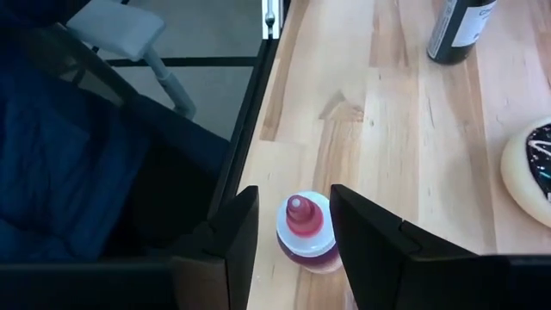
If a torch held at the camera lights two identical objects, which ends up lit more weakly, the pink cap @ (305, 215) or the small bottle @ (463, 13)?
the small bottle

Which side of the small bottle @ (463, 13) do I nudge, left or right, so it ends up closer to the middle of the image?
right

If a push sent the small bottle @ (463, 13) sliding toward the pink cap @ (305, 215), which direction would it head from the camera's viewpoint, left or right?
left

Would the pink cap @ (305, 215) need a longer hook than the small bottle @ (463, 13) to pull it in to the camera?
no

